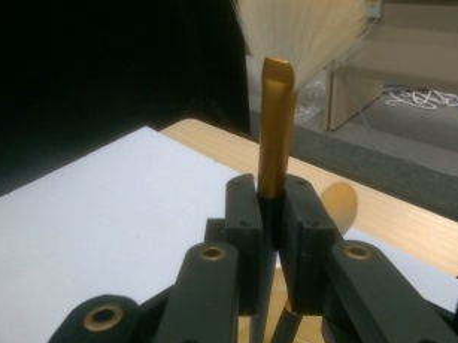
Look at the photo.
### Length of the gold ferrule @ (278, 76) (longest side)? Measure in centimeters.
Roughly 3.9 centimeters

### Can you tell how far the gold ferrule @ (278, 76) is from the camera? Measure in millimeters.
Roughly 81 millimeters

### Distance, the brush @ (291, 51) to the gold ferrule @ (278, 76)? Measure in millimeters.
Roughly 8 millimeters

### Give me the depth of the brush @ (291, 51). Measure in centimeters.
Roughly 8.2 centimeters

